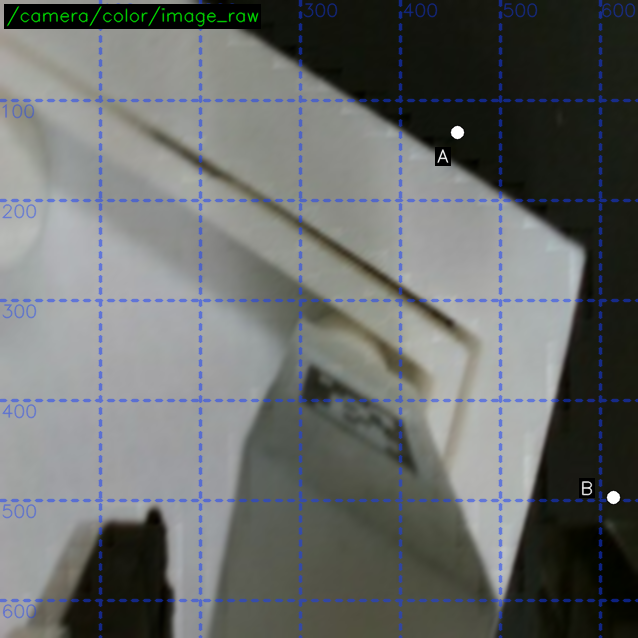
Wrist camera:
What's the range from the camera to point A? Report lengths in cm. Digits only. 13.5
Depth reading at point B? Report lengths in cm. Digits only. 14.2
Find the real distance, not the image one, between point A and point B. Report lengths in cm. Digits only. 8.2
